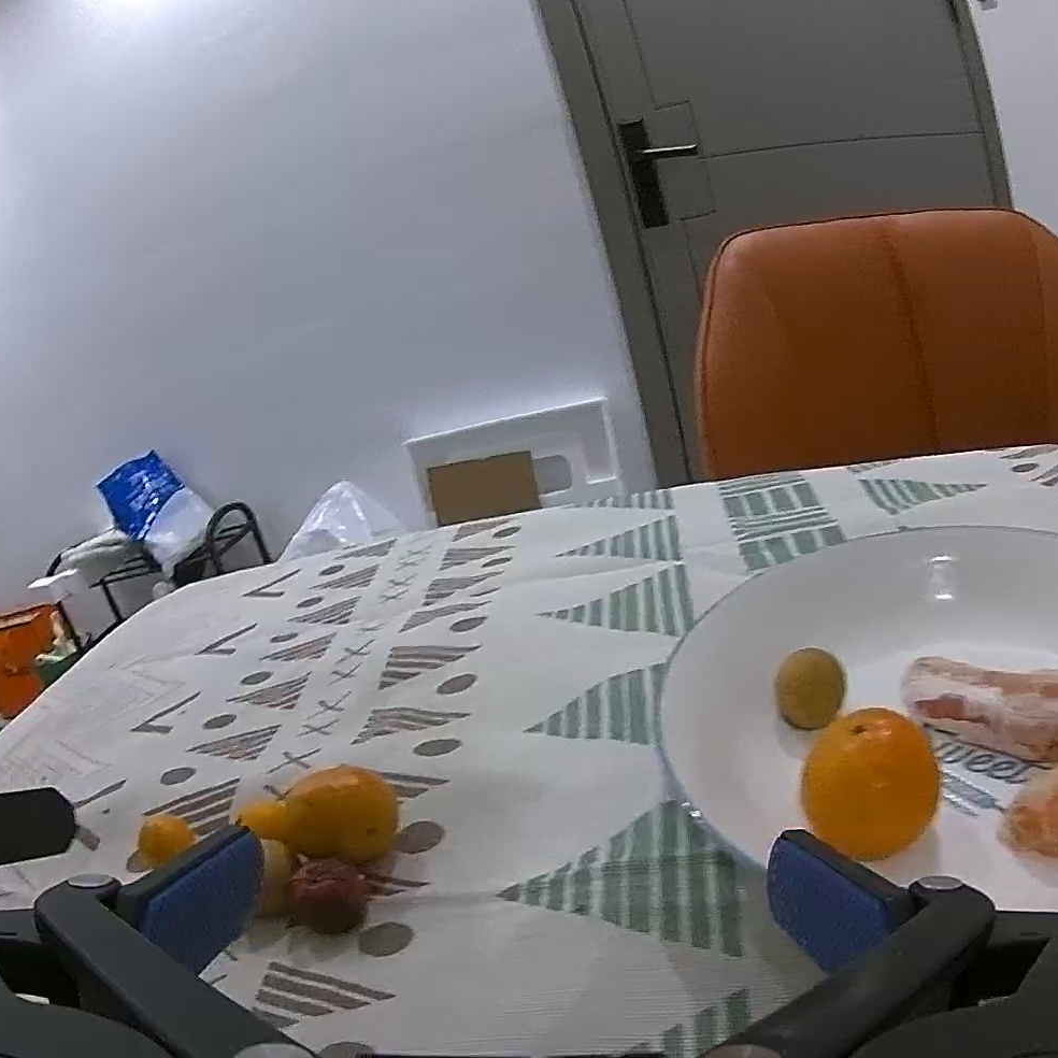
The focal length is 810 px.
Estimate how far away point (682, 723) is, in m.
0.239
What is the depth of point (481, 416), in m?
1.734
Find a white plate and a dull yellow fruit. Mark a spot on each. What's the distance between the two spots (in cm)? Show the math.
White plate: pixel (998, 598), depth ≈ 26.7 cm
Dull yellow fruit: pixel (812, 681), depth ≈ 25.5 cm
Difference in the image plane ≈ 9.1 cm
Depth difference = 26.7 − 25.5 = 1.2 cm
Distance = √(difference in the image plane² + depth difference²) = √(9.1² + 1.2²) = 9.2 cm
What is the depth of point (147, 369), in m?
1.814
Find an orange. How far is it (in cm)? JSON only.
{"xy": [872, 777], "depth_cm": 19.5}
